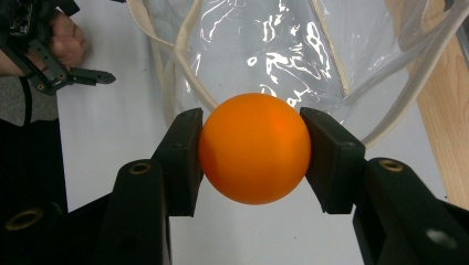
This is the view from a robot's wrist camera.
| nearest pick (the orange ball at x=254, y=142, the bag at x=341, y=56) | orange ball |
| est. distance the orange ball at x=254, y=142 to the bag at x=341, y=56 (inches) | 12 |
